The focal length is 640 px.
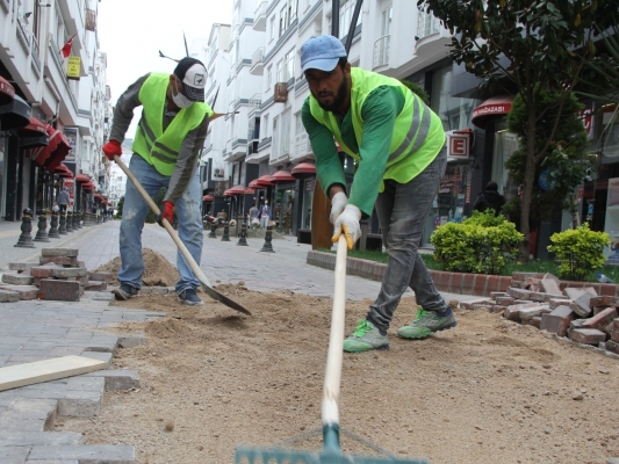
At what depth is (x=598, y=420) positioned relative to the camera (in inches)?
96.4

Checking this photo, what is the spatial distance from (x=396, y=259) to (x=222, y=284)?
3.05 m

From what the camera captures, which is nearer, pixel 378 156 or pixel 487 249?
pixel 378 156

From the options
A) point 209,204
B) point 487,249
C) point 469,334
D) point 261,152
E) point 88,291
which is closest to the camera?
point 469,334

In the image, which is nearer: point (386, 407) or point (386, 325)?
point (386, 407)

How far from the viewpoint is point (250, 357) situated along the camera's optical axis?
120 inches

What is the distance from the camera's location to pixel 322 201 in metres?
11.0

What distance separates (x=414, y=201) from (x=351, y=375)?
3.57ft

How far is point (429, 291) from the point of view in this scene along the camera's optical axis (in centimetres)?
376

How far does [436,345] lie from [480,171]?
40.6 ft

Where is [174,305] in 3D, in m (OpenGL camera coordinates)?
(-0.96, -0.53, -4.55)

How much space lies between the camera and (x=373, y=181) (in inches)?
118

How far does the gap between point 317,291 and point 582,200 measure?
282 inches

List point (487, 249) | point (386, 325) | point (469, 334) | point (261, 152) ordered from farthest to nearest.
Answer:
point (261, 152)
point (487, 249)
point (469, 334)
point (386, 325)

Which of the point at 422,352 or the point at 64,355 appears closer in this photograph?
the point at 64,355

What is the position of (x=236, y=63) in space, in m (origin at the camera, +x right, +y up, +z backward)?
(-5.40, 12.47, -47.16)

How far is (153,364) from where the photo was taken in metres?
2.80

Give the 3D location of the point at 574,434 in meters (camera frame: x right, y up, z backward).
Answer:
(0.94, -0.72, -2.29)

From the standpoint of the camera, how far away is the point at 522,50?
27.7ft

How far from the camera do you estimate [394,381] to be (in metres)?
2.78

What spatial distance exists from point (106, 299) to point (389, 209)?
2231 millimetres

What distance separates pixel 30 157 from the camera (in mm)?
25003

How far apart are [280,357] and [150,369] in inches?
25.3
